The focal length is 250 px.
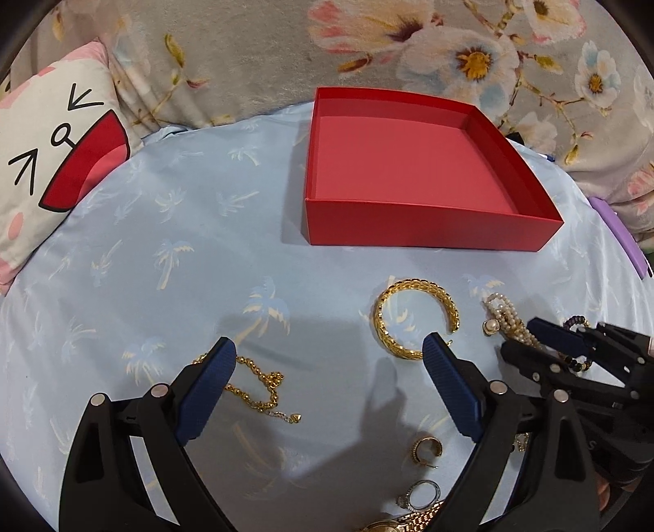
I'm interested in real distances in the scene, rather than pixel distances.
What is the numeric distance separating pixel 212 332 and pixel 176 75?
421mm

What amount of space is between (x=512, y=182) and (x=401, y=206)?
0.648ft

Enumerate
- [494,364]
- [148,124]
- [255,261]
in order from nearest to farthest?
[494,364]
[255,261]
[148,124]

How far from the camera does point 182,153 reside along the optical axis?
0.884 feet

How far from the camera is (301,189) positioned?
0.237m

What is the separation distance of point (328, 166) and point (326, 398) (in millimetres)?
219

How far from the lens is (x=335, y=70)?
30.3 centimetres

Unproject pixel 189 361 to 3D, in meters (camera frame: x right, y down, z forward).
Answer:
(-0.084, 0.059, 0.129)

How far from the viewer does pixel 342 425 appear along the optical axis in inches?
4.45

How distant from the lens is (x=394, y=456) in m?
0.101

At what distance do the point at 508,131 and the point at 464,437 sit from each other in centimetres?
53.5

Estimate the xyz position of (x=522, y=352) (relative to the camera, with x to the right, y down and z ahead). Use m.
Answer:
(0.126, 0.056, 0.119)

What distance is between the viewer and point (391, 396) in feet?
0.405

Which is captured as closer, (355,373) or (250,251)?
(355,373)

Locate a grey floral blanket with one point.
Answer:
[254,49]

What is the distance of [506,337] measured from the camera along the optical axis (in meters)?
0.145

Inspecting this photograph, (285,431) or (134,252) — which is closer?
(285,431)

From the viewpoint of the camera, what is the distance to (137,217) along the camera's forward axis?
0.213 m
